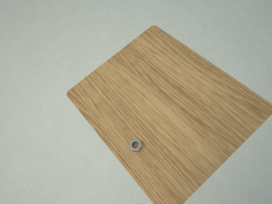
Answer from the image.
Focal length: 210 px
From pixel (235, 162) to the nut at (134, 142) it is 6.4 inches.
The depth at the nut at (134, 142) is 14.3 inches.
Looking at pixel (263, 31) and pixel (50, 23), the camera sits closer to pixel (263, 31).
Comparing how far pixel (7, 39) and pixel (222, 110) are from the camera, the nearer is pixel (222, 110).
Between pixel (271, 188) and pixel (181, 7), the one that comes first in depth is pixel (271, 188).
Pixel (235, 162) appears at a camera distance of 13.0 inches.
